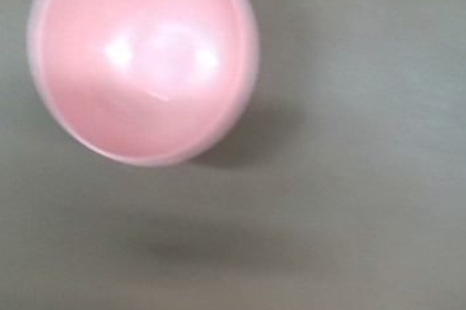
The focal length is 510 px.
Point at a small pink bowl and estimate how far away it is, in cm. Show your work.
Position in the image: (142, 31)
Edge pixels: (29, 46), (257, 46)
Span in the image = 257 - 29 = 228 px
Actual span ≈ 14.0 cm
Depth = focal length × actual span / span in the image = 510 × 14.0 / 228 = 31.3 cm
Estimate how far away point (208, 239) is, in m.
0.37
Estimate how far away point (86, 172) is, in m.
0.38
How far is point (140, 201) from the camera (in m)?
0.37
